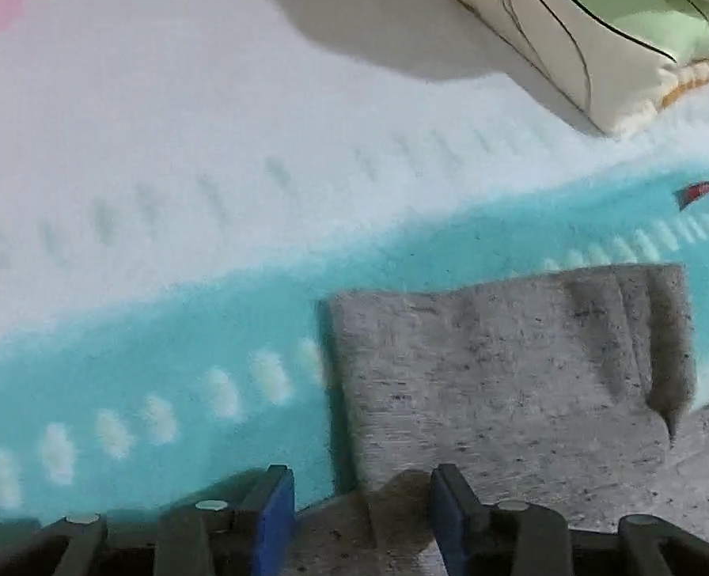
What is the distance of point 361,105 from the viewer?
0.25 meters

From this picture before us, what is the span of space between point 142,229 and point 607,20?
0.23 metres

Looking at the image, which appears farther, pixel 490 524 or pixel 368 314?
pixel 368 314

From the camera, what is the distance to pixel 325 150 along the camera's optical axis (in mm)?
233

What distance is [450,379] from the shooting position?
17.8 cm

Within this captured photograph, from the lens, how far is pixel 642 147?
0.961 ft

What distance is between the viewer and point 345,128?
243 millimetres

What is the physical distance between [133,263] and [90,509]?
3.17 inches

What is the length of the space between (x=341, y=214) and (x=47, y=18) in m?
0.18

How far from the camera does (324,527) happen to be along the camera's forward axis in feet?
0.47

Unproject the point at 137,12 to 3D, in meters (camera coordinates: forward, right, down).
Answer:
(0.259, -0.106, -0.139)

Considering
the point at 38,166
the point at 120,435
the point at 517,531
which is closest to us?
the point at 517,531

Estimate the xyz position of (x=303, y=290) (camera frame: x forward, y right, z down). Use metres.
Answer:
(0.195, -0.017, 0.001)

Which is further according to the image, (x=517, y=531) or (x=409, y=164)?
(x=409, y=164)

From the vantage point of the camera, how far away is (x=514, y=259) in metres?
0.23

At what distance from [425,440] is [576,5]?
22.9 cm

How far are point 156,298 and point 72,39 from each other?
152 mm

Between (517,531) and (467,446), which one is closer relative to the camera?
(517,531)

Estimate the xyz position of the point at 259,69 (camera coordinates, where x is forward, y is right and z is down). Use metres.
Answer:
(0.253, -0.042, -0.099)

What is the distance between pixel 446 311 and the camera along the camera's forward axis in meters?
0.19

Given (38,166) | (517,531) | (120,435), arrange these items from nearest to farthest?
(517,531), (120,435), (38,166)

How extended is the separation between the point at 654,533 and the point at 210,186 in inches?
7.08

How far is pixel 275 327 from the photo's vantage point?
7.26 inches
